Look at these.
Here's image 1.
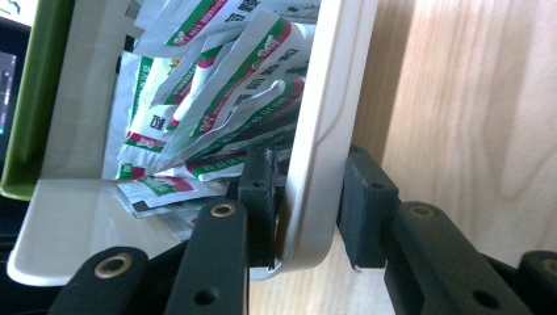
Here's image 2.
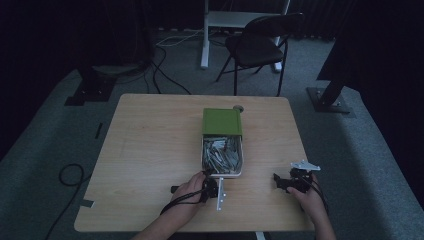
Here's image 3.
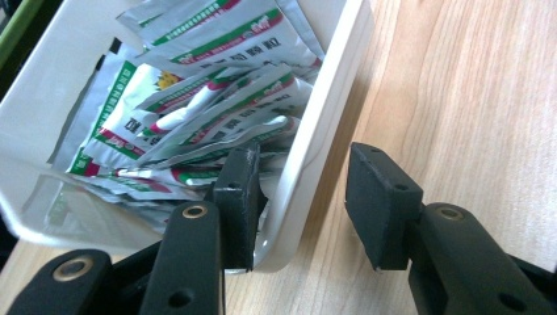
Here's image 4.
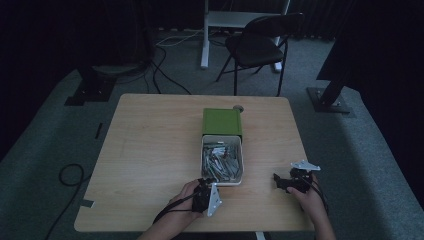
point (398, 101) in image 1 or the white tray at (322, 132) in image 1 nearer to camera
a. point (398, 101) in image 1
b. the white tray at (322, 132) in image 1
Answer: b
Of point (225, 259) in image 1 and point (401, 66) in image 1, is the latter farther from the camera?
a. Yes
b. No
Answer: a
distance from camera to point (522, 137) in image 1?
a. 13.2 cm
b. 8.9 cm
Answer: b
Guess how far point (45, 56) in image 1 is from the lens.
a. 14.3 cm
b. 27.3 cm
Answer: a
